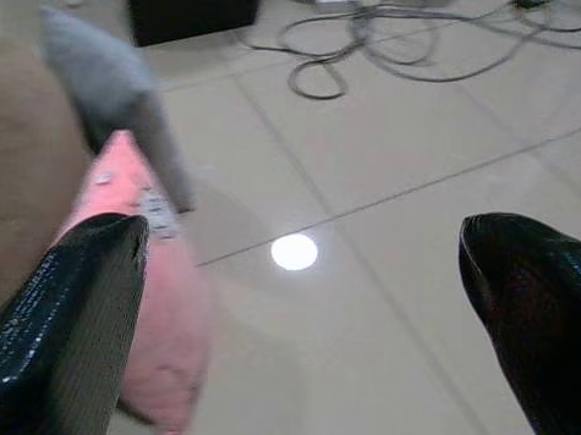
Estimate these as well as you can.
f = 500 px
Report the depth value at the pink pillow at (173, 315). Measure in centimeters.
The pink pillow at (173, 315) sits about 64.0cm away.
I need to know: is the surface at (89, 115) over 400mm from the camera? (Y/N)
Y
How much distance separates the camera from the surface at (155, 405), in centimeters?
The surface at (155, 405) sits about 66.2cm away.
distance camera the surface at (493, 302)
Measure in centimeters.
Roughly 9.2cm.
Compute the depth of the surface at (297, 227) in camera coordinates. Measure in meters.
About 1.011m.
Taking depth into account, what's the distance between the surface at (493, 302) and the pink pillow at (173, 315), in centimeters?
They're about 58.9cm apart.
